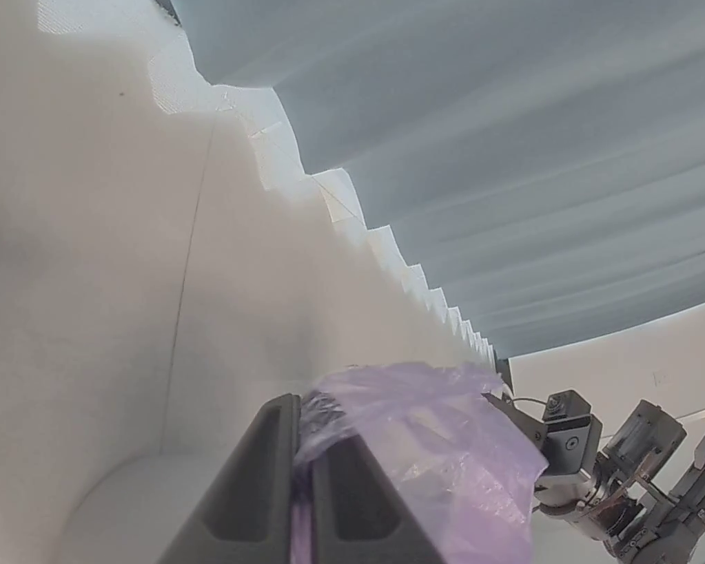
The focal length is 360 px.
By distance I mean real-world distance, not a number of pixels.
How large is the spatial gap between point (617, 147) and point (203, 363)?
66.1 centimetres

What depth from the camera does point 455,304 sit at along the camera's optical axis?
1.211 metres

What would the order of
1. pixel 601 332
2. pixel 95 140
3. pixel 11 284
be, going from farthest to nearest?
pixel 601 332 > pixel 95 140 > pixel 11 284

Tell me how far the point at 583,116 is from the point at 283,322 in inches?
21.65

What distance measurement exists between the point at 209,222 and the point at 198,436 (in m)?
0.216

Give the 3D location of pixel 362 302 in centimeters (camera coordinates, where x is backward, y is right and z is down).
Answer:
(-66.8, 1.8, 3.8)

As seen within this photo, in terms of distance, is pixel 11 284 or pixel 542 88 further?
pixel 542 88

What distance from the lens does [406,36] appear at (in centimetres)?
37.1

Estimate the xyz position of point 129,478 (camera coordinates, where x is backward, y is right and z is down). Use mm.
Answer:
(-228, -161, 159)

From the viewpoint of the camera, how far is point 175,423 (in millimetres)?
278

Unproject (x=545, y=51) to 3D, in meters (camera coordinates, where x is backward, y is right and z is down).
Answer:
(-0.341, 0.236, -0.254)

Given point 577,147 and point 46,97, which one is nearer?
point 46,97

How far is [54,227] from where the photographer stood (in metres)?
0.204

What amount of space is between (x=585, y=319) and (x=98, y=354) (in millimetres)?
1803

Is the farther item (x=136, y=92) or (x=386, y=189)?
(x=386, y=189)

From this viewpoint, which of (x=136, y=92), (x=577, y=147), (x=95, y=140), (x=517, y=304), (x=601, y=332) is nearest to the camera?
(x=95, y=140)

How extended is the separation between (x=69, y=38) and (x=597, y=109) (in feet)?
2.318

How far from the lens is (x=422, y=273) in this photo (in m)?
1.016

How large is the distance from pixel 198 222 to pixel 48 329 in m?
0.187

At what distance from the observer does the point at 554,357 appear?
205.6 cm

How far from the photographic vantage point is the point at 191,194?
1.111 feet

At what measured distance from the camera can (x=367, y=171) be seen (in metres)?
0.619

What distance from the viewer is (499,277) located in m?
1.006
